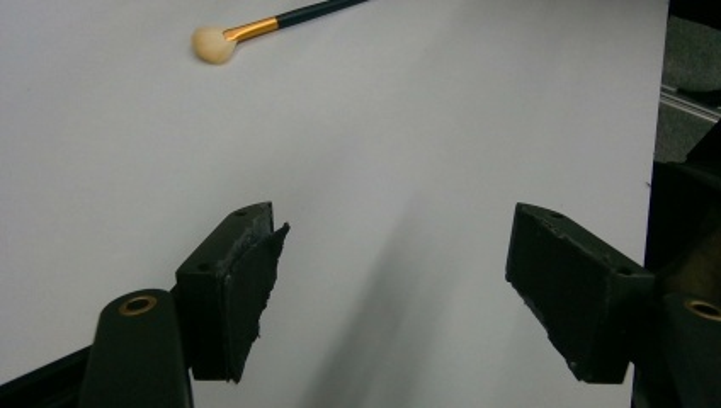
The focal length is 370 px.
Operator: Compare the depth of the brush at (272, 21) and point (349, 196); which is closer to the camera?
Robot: point (349, 196)
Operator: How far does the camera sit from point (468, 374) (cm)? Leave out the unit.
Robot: 15.3
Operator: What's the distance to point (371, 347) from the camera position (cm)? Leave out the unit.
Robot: 15.5
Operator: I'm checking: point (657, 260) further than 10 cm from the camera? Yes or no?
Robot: Yes
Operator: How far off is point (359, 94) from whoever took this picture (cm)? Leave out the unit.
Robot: 22.4
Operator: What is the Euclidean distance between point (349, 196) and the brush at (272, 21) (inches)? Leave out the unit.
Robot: 5.3
